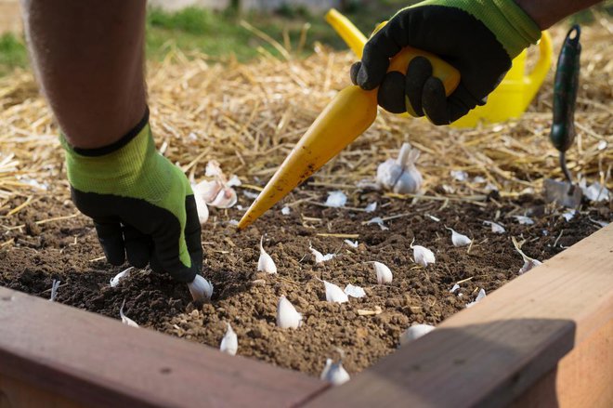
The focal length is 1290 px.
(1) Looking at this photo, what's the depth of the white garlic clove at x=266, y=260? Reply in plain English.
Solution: Along the camera's viewing axis, the white garlic clove at x=266, y=260 is 1156 mm out.
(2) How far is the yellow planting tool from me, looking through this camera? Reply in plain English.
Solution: The yellow planting tool appears at a camera distance of 1117 mm.
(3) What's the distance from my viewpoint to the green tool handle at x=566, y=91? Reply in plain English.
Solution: The z-distance from the camera to the green tool handle at x=566, y=91 is 1362 mm.
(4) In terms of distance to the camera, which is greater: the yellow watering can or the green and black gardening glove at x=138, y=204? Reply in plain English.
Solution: Of the yellow watering can and the green and black gardening glove at x=138, y=204, the more distant from the viewpoint is the yellow watering can.
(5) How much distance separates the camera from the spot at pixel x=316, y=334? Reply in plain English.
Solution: From where the picture was taken, the spot at pixel x=316, y=334 is about 1020 mm away.
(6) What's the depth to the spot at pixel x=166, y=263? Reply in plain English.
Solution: Seen from the camera, the spot at pixel x=166, y=263 lies at a depth of 1061 mm.
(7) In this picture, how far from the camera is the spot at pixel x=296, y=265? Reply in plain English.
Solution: Seen from the camera, the spot at pixel x=296, y=265 lies at a depth of 1181 mm.
